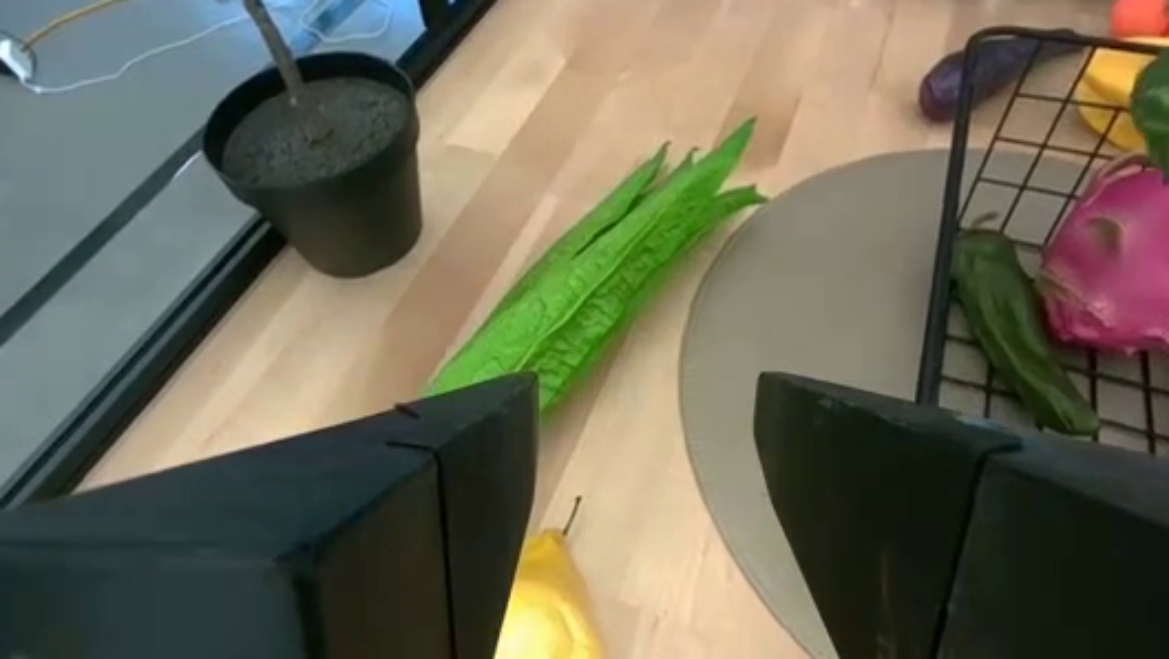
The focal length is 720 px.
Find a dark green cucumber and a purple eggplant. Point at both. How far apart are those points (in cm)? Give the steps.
Dark green cucumber: pixel (999, 297), depth ≈ 40.9 cm
Purple eggplant: pixel (1004, 54), depth ≈ 57.2 cm
Gap in the image plane ≈ 21.8 cm
Depth gap = 57.2 - 40.9 = 16.3 cm
Total distance = sqrt(gap in the image plane^2 + depth gap^2) = sqrt(21.8^2 + 16.3^2) = 27.2 cm
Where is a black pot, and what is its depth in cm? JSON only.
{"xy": [345, 215], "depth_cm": 43.7}
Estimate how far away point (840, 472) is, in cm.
8.3
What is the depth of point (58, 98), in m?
2.239
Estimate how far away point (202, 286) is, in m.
0.482
